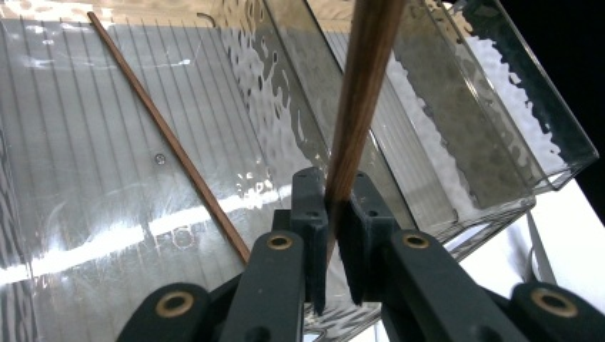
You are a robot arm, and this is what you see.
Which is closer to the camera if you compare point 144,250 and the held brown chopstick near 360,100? The held brown chopstick near 360,100.
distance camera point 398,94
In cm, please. 34.9 cm.
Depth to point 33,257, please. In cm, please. 15.5 cm.
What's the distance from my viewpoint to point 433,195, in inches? 12.4 in.
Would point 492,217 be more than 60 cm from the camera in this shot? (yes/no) No.
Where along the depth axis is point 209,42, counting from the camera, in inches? 10.1 in.
